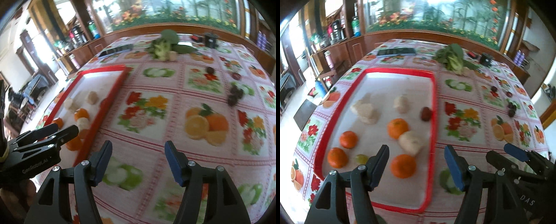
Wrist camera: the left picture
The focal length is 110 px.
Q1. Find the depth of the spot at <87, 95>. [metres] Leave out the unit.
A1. 0.238

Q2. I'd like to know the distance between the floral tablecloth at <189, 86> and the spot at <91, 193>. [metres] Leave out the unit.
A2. 0.241

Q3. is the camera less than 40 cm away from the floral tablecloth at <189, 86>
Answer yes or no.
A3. Yes

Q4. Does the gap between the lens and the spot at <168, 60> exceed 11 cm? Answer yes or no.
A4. Yes

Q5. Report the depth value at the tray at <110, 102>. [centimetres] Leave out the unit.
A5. 21.9

